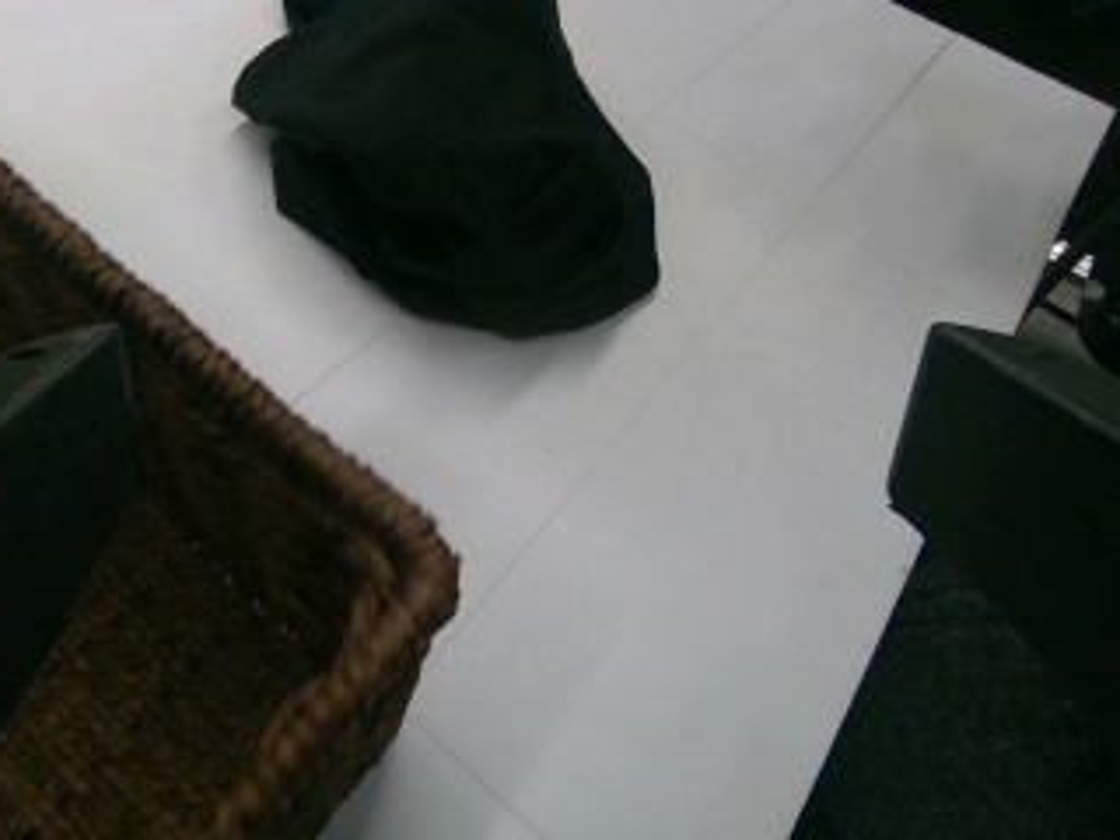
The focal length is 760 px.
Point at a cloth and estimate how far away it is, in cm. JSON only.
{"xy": [463, 166], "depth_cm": 24.9}
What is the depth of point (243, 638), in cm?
21.1
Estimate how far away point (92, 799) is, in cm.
18.4
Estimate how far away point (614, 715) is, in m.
0.22
